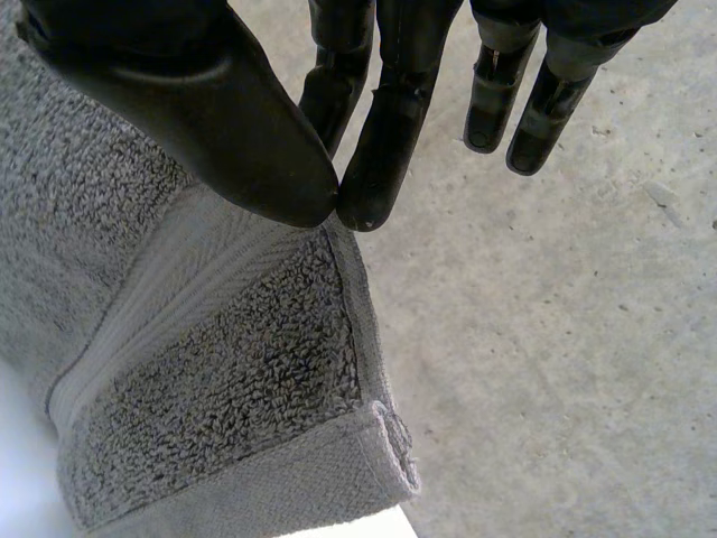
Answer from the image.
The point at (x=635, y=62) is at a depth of 62 cm.
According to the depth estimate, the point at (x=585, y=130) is 64 cm from the camera.
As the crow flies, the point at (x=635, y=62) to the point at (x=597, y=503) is 62 cm.
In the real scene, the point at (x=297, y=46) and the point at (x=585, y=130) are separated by 54 cm, point to point.
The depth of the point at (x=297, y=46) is 84 cm.
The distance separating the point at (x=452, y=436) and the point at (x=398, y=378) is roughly 12 cm.
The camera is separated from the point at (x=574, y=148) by 64 cm.
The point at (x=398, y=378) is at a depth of 72 cm.
